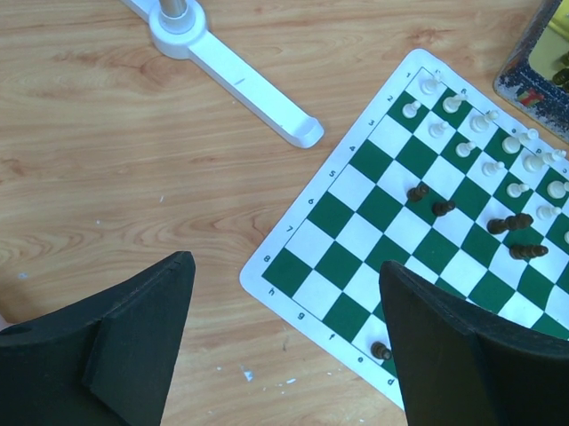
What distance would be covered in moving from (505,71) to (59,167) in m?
0.486

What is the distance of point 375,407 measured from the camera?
0.373m

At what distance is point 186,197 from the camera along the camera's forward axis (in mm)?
386

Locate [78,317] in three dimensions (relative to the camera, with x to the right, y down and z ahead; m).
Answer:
(-0.045, 0.023, 0.083)

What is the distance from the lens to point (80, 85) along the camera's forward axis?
392 millimetres

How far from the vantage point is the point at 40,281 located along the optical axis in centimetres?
35.9

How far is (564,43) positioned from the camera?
1.503 feet

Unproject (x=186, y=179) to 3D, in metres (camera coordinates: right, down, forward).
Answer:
(-0.099, -0.034, 0.389)

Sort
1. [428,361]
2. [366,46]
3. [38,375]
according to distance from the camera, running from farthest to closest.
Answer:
1. [366,46]
2. [428,361]
3. [38,375]

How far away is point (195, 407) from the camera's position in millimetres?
356

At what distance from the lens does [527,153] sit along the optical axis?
1.417ft

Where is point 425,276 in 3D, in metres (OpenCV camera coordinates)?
(0.147, 0.066, 0.398)

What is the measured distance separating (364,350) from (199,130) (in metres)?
0.279

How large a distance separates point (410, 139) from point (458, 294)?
17.3 cm

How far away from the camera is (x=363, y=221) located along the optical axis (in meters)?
0.400

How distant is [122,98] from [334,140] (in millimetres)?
225

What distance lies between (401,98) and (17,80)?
0.402 meters

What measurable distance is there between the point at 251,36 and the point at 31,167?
0.262 metres

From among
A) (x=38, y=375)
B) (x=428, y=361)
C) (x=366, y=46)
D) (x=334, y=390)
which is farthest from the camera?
(x=366, y=46)

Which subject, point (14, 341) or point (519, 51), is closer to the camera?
point (14, 341)

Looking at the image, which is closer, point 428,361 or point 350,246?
point 428,361

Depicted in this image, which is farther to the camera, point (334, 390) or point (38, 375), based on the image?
point (334, 390)

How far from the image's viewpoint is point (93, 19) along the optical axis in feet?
1.329
